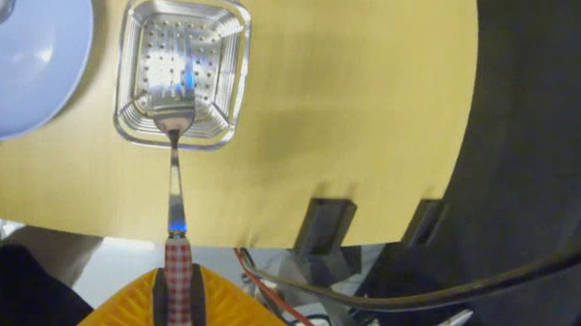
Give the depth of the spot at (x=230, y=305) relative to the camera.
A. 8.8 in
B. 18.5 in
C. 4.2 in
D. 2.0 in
C.

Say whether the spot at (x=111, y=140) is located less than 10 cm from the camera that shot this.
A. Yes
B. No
B.

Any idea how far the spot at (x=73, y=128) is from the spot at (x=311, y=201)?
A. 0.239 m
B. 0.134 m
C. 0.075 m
A.

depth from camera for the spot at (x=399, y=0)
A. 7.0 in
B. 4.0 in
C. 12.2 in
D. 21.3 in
C.

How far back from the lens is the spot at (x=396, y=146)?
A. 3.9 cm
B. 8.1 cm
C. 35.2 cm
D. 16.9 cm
C.

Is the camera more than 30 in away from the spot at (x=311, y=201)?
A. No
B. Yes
A.

